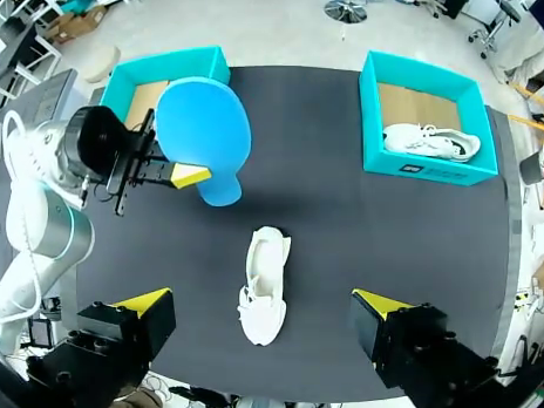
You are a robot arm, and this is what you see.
The spot at pixel (179, 218) is at a depth of 25 in.
The distance separating the spot at pixel (283, 216) and the spot at pixel (213, 245) is roughly 8 in.
Along the camera's viewing axis, the spot at pixel (184, 228) is 25 in out.
The spot at pixel (179, 218) and the spot at pixel (104, 177) sit about 16 in from each other.
The distance separating the spot at pixel (201, 58) and the spot at pixel (184, 228) is roughly 19 in.
